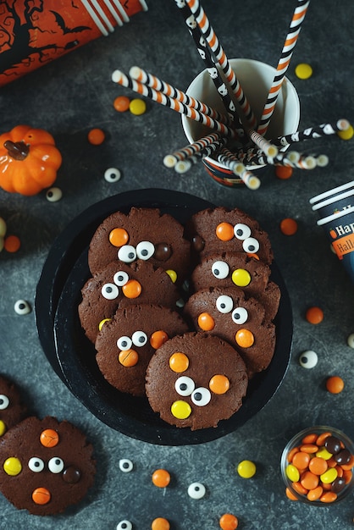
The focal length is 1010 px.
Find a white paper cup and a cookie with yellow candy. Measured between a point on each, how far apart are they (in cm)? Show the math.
White paper cup: pixel (257, 101), depth ≈ 74.6 cm
Cookie with yellow candy: pixel (196, 381), depth ≈ 69.2 cm
Offset across the image ≈ 20.5 cm
Depth offset = 74.6 − 69.2 = 5.4 cm
Straight-line distance = √(offset across the image² + depth offset²) = √(20.5² + 5.4²) = 21.2 cm
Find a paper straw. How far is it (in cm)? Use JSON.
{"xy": [172, 103], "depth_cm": 64.0}
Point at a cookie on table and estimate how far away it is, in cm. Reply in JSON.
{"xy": [124, 292], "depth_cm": 70.2}
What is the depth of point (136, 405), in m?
0.721
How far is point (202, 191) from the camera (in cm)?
80.7
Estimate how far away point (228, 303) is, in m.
0.690
